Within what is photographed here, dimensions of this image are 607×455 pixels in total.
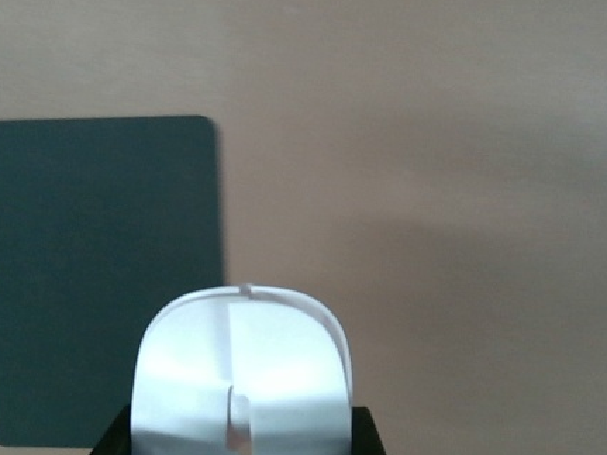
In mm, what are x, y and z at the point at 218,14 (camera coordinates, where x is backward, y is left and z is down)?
(-277, 43, -108)

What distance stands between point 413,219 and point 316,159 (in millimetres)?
62

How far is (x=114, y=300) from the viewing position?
1.019ft

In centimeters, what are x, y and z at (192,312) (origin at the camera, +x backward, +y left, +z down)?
(-12.7, 2.6, 2.0)

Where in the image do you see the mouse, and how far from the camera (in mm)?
(241,435), 127 mm

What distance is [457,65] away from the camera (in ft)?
0.927

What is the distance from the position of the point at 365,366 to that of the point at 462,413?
0.066 meters

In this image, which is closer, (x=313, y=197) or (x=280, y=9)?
(x=280, y=9)

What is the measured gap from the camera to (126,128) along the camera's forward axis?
11.36 inches

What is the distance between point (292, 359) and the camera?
0.412ft

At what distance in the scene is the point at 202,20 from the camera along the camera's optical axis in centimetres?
27.8

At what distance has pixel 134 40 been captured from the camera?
280mm

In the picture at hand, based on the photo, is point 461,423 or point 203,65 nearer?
point 203,65

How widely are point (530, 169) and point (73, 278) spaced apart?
259 millimetres

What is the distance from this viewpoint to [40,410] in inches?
13.03

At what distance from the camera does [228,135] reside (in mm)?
291

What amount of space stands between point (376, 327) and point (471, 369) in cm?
6.2

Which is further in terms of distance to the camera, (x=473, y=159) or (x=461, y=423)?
(x=461, y=423)
